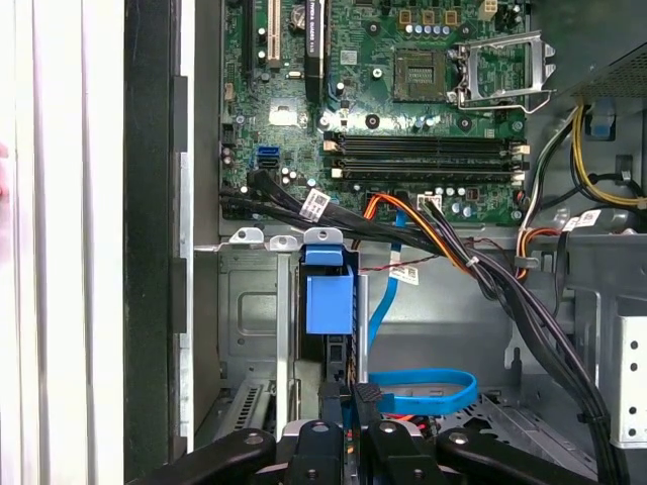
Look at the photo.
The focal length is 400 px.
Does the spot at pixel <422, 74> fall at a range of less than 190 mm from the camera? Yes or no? no
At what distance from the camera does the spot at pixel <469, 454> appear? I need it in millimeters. 95 mm
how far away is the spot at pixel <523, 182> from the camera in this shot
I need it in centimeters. 32.8 cm
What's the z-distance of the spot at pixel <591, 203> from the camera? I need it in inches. 13.1 in
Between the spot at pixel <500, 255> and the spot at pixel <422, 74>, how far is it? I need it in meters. 0.162 m
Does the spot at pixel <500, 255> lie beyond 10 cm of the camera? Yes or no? yes
